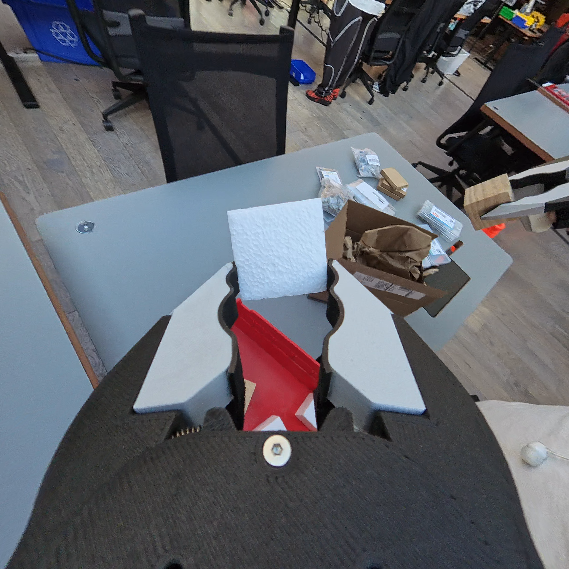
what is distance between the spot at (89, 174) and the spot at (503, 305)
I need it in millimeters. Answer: 3081 millimeters
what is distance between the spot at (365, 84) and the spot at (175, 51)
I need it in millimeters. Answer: 3170 millimeters
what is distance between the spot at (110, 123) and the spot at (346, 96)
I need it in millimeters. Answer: 2543 millimeters
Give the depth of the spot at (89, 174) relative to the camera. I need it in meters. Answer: 1.459 meters
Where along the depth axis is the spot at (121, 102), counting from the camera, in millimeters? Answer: 1633 millimeters
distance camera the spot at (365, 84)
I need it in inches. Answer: 111.9 inches
